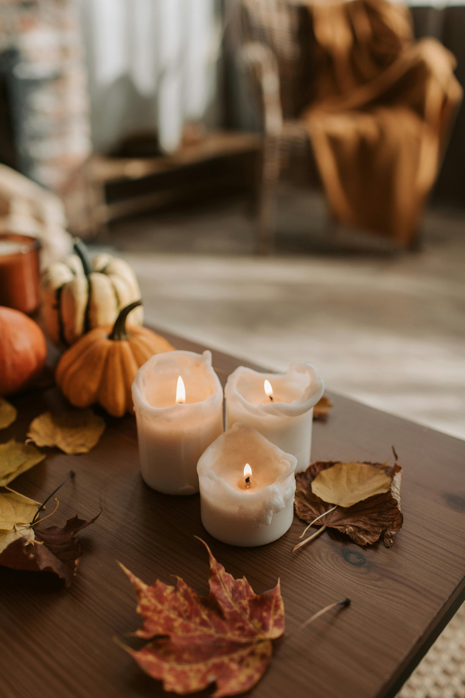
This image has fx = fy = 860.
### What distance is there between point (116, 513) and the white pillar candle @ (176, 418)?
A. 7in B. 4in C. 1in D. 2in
B. 4in

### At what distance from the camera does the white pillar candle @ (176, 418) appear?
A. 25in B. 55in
A. 25in

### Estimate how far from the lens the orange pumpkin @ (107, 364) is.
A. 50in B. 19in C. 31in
C. 31in

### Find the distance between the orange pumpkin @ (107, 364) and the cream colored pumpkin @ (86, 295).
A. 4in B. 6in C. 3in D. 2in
A. 4in

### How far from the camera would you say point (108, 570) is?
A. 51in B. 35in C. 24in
C. 24in

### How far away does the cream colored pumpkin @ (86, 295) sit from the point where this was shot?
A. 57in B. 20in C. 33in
C. 33in

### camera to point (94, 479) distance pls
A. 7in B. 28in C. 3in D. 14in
B. 28in

